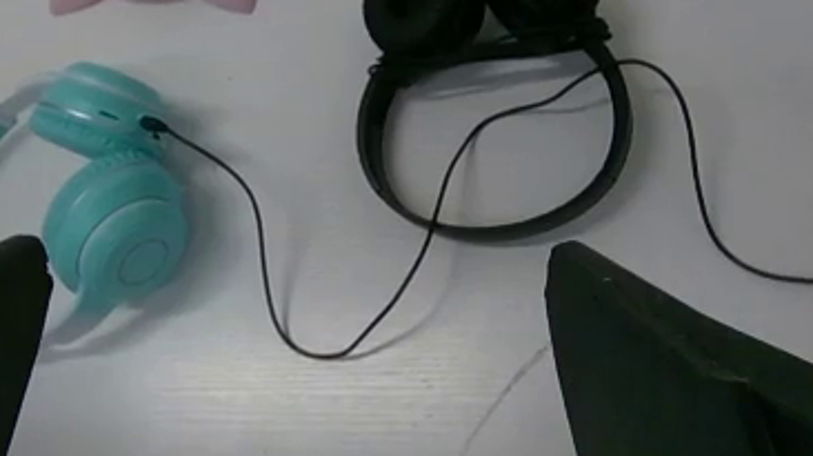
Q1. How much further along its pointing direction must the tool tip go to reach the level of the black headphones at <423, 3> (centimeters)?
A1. 29.8 centimeters

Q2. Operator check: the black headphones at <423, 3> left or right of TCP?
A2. right

